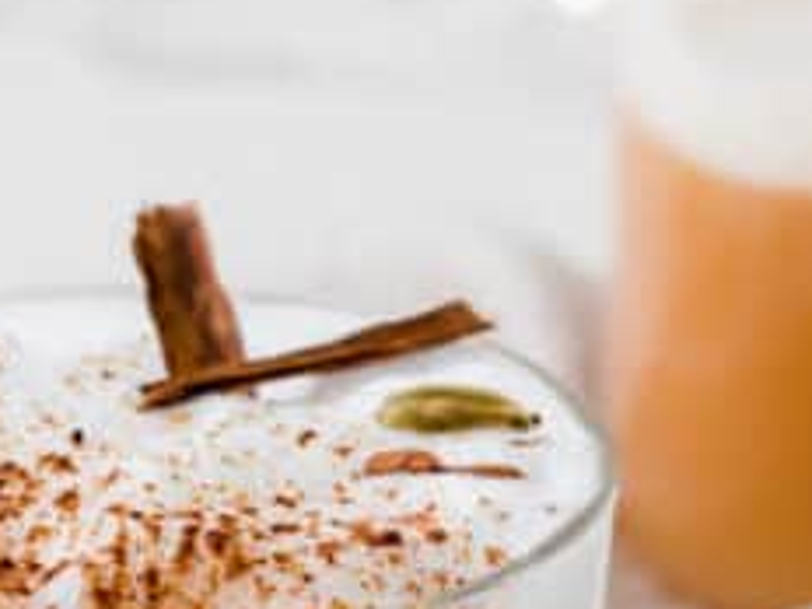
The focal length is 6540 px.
Q: How far from the camera would you say the spot at [26, 554] is? Tell me briefly.
A: Close to 55.3 cm.
Q: How far from the camera would you say the cinnamon stick garnish at [323, 351] is? Tell me briefly.
A: Close to 58.9 cm.
Q: How far from the camera would you say the spot at [54, 470] is? Tell me briefly.
A: Close to 56.8 cm.
Q: How far from the camera would you say the spot at [775, 337] is? Tell me briefly.
A: Close to 76.9 cm.
Q: How far from the camera would you say the spot at [785, 57] is? Tell me briefly.
A: Close to 76.4 cm.
Q: Measure how far the cinnamon stick garnish at [323, 351] and the spot at [775, 337] are from each other. Tell me briefly.
A: 18.7 cm or so.
Q: If I drew a straight line from the spot at [785, 57] to the spot at [26, 554], how long would it be? Answer in a sentence.
A: I get 22.9 cm.
